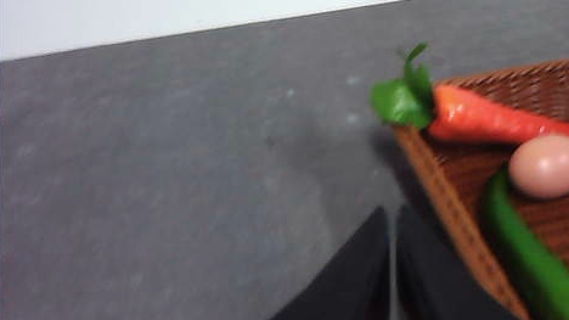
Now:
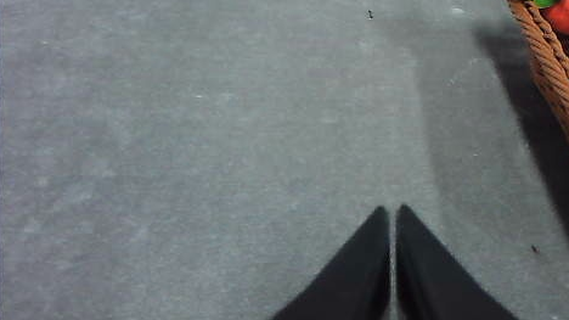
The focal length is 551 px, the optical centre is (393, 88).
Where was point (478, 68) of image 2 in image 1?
[379, 182]
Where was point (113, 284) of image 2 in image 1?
out of view
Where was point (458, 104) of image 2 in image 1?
hidden
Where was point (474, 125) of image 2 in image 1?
hidden
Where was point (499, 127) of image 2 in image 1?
hidden
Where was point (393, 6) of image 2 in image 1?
[291, 127]
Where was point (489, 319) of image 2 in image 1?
on the gripper
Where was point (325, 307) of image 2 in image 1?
on the gripper
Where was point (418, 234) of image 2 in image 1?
on the gripper
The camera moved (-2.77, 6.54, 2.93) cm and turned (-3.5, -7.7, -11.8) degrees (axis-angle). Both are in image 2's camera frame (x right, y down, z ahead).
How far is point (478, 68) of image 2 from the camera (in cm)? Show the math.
In image 1: (379, 182)
Lens distortion: small
Corrected for the turn = (379, 182) rotated by (3.5, 7.7, 11.8) degrees = (437, 151)
Shift in y = 151 - 68 = 83 px
Pixels from centre = 151 - 88 = 63 px
Depth = (focal length * move down - pixels from centre * move ahead) / shift = (551 * 6.54 - 63 * 2.93) / 83 = (3603.54 - 184.59) / 83 = 3418.95 / 83 = 41.2 cm
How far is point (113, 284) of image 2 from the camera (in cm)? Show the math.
In image 1: out of view, so can't triangulate
Depth by eye: about 24.2 cm
